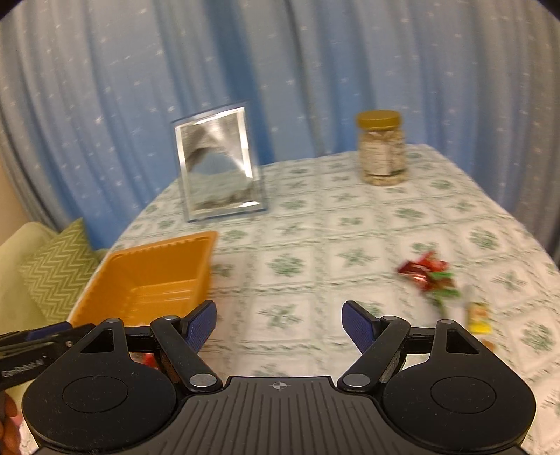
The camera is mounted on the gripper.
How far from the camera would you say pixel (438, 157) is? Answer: 54.3 centimeters
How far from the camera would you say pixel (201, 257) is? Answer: 37.4 centimeters
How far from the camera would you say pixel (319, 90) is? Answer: 62.3 centimeters
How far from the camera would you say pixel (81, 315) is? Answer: 28.4 centimeters
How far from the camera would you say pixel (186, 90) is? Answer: 66.5 centimeters
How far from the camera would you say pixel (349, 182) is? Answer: 53.2 centimeters
